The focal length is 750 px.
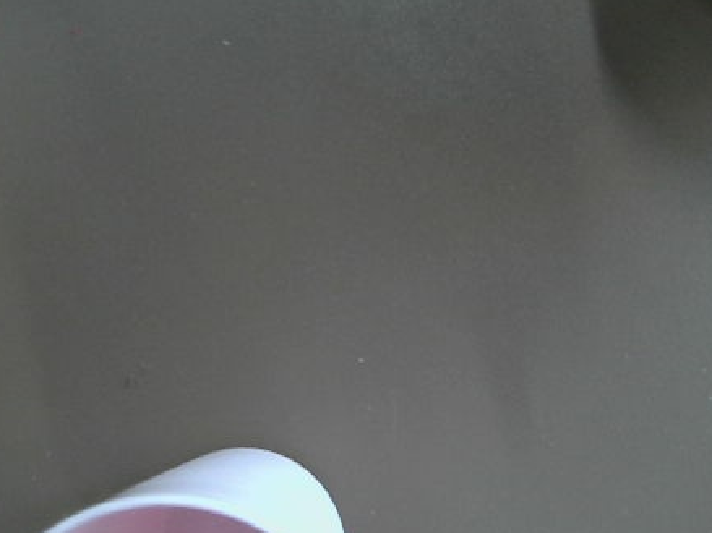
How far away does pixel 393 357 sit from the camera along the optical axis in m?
0.217

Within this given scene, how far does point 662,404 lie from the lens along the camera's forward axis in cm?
21.4

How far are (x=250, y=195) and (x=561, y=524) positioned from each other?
13.2 cm

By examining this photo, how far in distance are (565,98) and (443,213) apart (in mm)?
48

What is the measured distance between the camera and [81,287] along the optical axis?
0.220 metres

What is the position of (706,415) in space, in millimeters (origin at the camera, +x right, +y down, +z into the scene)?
(101, 43, 214)

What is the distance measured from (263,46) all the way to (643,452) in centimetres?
16.1

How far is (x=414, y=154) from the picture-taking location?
8.56 inches

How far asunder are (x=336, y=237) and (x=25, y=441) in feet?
0.358

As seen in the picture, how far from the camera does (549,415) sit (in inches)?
8.47

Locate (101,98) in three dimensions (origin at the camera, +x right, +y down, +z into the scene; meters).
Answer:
(-0.074, -0.049, 0.220)

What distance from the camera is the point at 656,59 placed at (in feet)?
0.707

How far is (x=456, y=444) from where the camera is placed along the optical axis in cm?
21.6

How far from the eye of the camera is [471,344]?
21.6cm

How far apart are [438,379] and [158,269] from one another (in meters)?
0.088

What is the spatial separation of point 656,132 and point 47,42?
177mm

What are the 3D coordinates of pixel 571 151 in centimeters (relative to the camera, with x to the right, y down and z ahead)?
(6.2, -3.3, 21.6)

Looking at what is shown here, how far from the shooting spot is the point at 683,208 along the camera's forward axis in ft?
0.704
